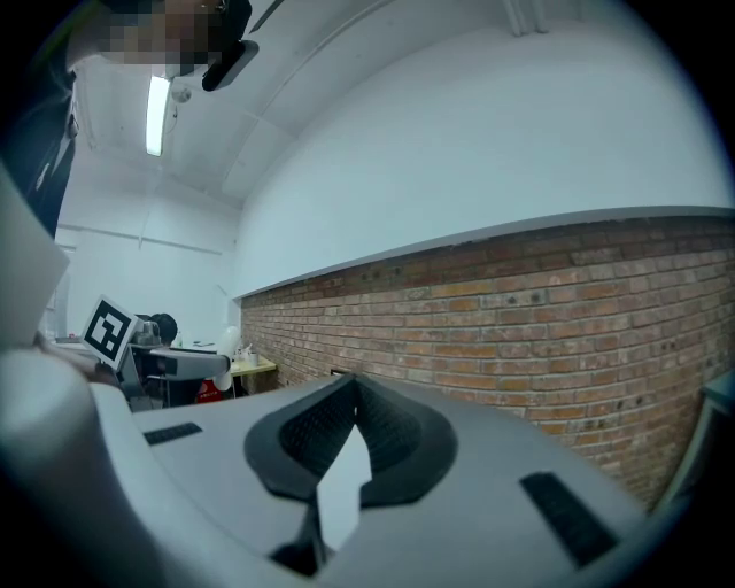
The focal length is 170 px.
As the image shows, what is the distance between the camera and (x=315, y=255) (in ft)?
3.019

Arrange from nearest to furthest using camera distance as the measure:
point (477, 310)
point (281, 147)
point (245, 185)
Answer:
point (477, 310) < point (281, 147) < point (245, 185)

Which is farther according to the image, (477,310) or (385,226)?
(385,226)

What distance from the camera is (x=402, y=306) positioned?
75.2 cm

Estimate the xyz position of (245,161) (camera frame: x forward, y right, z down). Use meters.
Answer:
(1.537, -1.436, -1.589)

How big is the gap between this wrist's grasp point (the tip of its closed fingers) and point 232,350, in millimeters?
193

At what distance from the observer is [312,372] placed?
1.060 metres

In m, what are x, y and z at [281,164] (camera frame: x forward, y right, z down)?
(1.441, -0.849, -1.320)

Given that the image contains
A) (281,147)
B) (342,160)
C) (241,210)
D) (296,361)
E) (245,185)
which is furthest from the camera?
(241,210)

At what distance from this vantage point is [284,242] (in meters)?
1.156

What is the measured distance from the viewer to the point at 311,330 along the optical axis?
110.0cm

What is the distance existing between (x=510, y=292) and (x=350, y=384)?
2.169 ft

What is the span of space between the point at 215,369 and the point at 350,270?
82.0 centimetres

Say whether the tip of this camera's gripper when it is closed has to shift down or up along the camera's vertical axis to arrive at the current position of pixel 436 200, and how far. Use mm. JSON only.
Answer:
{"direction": "up", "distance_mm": 384}

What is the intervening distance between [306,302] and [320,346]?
1.061 ft

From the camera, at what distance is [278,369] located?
1335mm

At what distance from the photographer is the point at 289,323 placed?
126.4 cm

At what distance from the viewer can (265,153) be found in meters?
1.503

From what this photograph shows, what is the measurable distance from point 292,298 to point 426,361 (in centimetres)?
104.1

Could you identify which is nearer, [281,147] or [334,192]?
[334,192]

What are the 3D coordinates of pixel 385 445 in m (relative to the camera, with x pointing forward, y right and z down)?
(0.073, 0.011, 0.079)

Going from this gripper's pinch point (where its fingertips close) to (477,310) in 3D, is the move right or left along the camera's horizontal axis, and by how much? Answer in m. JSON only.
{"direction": "right", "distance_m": 0.418}

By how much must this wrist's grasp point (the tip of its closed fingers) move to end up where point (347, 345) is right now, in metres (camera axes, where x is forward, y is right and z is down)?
(0.807, -0.088, 0.226)

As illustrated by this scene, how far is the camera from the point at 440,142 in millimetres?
538

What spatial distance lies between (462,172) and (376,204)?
1.193ft

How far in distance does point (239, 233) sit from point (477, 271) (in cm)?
271.4

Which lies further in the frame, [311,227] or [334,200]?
[311,227]
